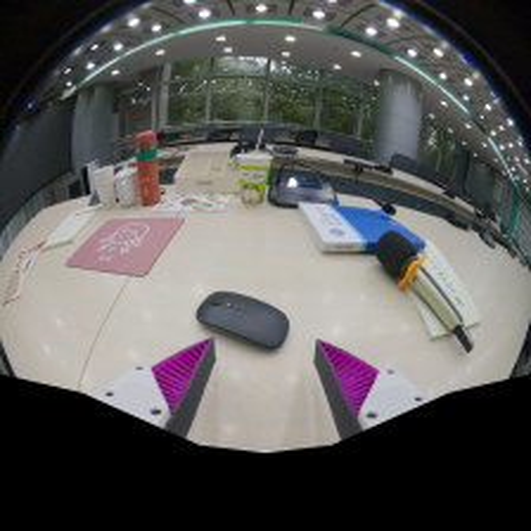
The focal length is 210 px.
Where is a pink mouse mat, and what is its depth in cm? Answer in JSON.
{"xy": [126, 245], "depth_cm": 35.8}
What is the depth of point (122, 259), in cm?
32.1
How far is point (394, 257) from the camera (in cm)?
30.4
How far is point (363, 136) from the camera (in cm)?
437.0
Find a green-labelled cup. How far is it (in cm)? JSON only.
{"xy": [254, 178], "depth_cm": 47.1}
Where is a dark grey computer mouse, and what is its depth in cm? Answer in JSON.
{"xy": [240, 318], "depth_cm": 22.5}
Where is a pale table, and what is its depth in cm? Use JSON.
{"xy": [143, 309], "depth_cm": 24.3}
